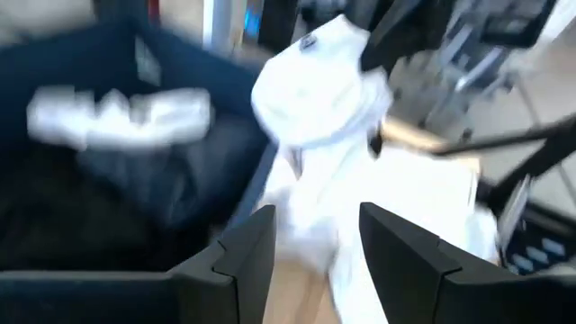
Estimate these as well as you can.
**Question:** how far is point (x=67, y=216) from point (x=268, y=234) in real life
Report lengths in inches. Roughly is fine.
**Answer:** 10 in

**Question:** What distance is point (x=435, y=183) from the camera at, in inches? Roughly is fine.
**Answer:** 21 in

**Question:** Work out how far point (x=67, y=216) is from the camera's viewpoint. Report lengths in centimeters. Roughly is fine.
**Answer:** 26 cm

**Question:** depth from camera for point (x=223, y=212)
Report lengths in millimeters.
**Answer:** 306 mm

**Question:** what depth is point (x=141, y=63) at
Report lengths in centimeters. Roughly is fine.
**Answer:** 41 cm

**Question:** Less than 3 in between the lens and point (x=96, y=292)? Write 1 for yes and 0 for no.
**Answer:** 1

